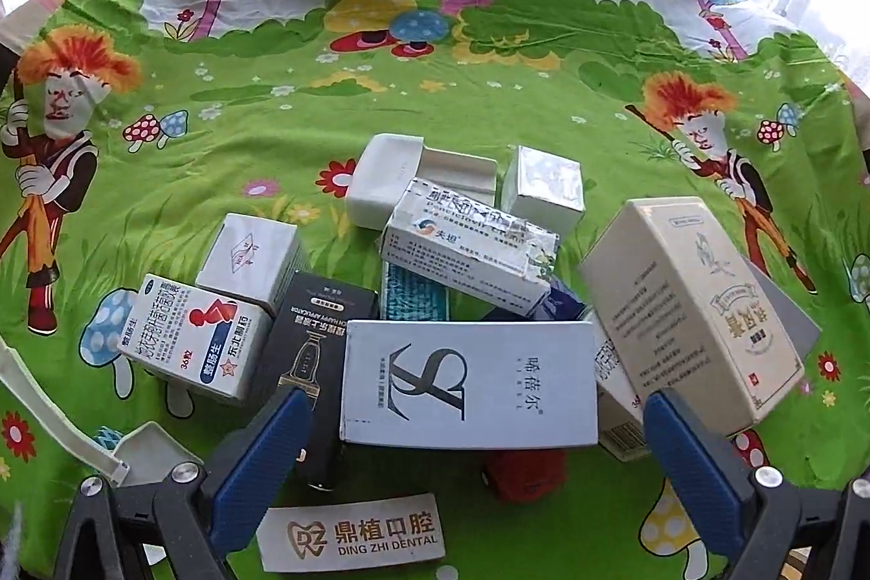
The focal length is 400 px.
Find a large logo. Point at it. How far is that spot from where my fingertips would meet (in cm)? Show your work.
Where the fingertips would meet: at (475, 376), depth ≈ 13.1 cm
Large logo: at (441, 378), depth ≈ 12.2 cm
Forward = object depth - fingertip depth = 12.2 - 13.1 = -0.9 cm
Right of the fingertips ≈ -1.1 cm
Down from the fingertips ≈ -0.1 cm
Distance = √(forward² + right² + down²) = √((-0.9)² + (-1.1)² + (-0.1)²) = 1.4 cm
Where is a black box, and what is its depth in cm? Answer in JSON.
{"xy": [309, 344], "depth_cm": 14.4}
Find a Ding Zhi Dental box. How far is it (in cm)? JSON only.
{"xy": [355, 535], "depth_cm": 12.9}
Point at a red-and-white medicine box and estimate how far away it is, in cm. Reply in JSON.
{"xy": [193, 337], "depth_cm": 13.1}
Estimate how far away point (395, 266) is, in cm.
18.0
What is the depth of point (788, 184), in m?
0.299
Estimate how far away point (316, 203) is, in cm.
22.4
